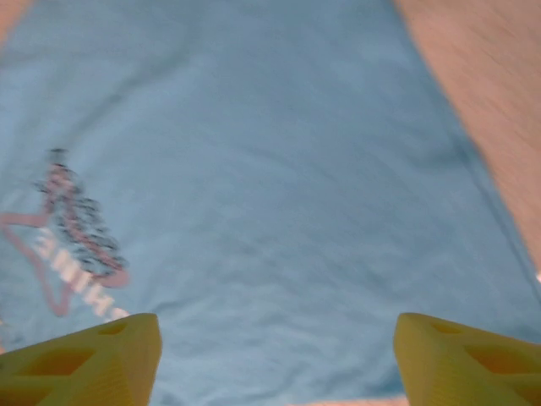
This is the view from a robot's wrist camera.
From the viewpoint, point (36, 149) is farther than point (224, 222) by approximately 2 in.
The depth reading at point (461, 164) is 8 in.
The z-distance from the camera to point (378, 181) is 9 in.
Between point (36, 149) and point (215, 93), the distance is 8 in.
